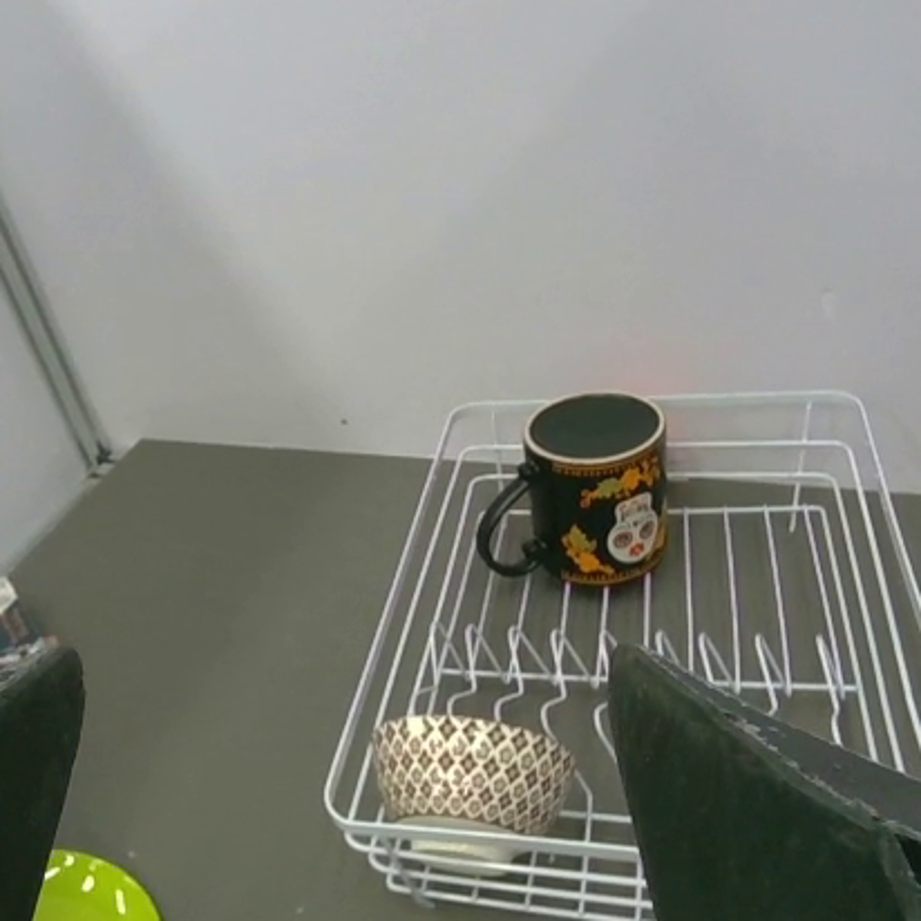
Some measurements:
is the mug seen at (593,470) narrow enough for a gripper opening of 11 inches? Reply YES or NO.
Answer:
YES
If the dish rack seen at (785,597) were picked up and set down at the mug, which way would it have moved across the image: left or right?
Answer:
left
